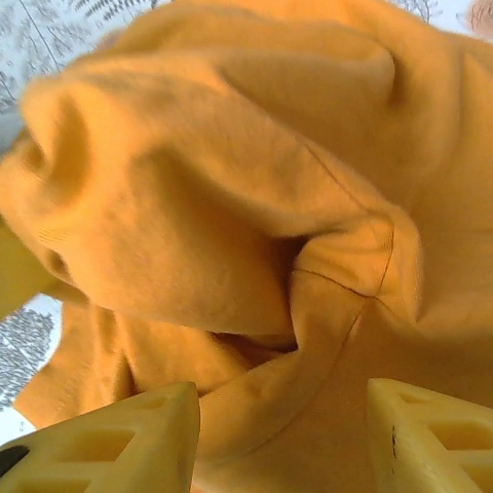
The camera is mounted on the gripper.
to reach the t-shirt at (255,175) the gripper should move how much each direction in its frame
Answer in cm. -> left 1, then up 5, then forward 2
